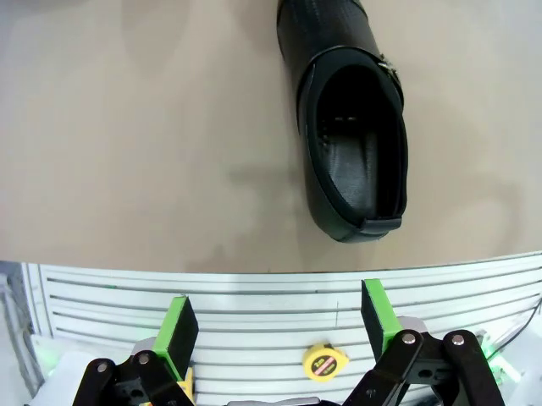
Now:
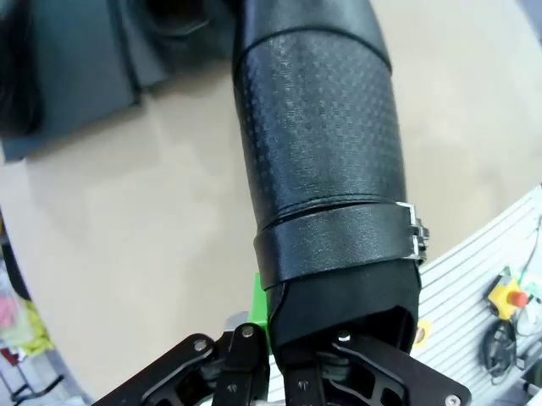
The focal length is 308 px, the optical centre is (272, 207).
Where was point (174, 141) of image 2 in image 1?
out of view
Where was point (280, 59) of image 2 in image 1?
moved
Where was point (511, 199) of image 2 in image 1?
[524, 243]
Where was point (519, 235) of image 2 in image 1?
[510, 305]
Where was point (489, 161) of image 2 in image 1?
[514, 174]
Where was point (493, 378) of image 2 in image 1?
out of view
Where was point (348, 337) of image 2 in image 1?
on the gripper
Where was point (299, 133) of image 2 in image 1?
moved
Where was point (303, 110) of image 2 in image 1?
moved
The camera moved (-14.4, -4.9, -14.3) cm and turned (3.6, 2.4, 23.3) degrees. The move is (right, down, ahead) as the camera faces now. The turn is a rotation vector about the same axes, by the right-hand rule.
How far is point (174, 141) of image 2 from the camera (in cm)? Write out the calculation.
In image 1: out of view, so can't triangulate
Depth ≈ 38.6 cm
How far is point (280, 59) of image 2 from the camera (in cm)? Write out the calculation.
In image 1: it moved, so can't triangulate
Depth ≈ 10.5 cm
